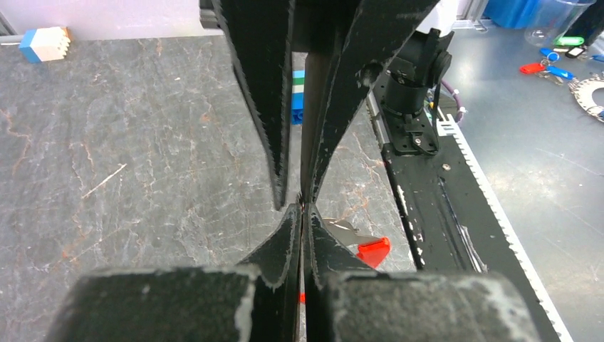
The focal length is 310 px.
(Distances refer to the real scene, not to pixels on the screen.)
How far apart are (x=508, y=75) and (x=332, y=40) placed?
618 millimetres

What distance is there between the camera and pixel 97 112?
19.70 inches

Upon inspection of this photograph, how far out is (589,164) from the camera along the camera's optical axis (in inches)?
17.52

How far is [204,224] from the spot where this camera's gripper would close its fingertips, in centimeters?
26.7

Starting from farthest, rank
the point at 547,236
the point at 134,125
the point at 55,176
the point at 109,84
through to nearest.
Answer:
the point at 109,84
the point at 134,125
the point at 55,176
the point at 547,236

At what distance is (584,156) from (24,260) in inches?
29.70

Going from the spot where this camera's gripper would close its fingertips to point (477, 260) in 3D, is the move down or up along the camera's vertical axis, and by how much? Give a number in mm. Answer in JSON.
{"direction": "down", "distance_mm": 84}

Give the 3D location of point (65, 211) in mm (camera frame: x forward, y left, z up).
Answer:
(388, 306, -51)

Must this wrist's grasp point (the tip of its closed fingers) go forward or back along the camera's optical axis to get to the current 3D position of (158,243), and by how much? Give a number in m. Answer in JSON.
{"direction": "forward", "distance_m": 0.216}

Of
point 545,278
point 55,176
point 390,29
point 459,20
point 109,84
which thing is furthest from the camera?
point 459,20

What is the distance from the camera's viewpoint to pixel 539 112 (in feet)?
1.68

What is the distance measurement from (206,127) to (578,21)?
74.7 centimetres

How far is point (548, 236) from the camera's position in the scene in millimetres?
374

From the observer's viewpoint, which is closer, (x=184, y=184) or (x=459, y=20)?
(x=184, y=184)

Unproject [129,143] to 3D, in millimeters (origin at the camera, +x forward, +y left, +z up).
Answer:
(459, 265, 43)

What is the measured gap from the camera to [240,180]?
1.384ft

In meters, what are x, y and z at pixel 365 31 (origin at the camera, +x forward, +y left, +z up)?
(0.087, -0.017, 0.040)

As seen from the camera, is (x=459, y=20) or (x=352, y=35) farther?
(x=459, y=20)

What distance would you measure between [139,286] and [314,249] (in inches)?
2.43

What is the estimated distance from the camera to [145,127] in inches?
18.92

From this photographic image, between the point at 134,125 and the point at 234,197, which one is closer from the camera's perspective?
the point at 234,197

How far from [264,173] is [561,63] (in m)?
0.62

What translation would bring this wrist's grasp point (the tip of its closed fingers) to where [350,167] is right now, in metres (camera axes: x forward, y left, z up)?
(0.290, -0.064, 0.026)

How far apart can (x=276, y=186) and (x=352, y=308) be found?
108mm

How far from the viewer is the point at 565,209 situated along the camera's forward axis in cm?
39.9

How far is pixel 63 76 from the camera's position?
55.7cm

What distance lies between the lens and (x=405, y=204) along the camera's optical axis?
40.2 centimetres
